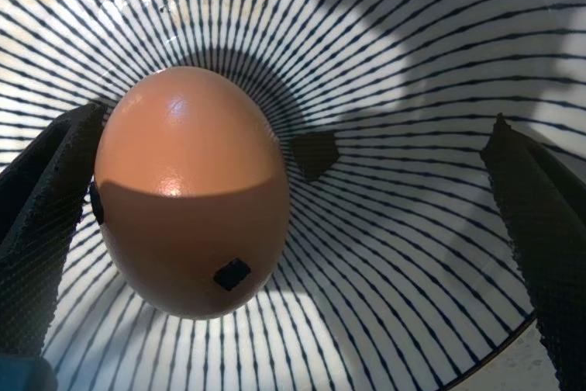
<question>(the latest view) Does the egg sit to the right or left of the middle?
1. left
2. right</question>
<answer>1</answer>
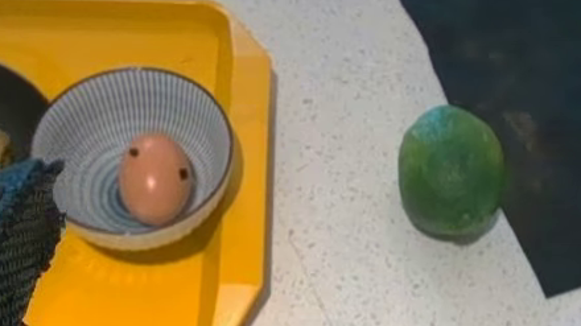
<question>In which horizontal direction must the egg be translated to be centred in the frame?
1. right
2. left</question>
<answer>1</answer>
